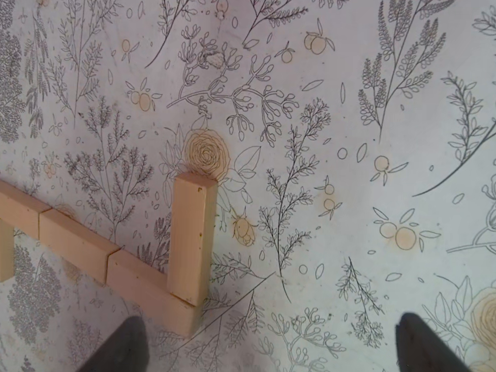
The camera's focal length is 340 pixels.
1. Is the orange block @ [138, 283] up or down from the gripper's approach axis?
down
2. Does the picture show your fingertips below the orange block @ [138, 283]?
yes
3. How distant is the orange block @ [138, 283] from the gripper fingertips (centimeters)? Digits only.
22.1
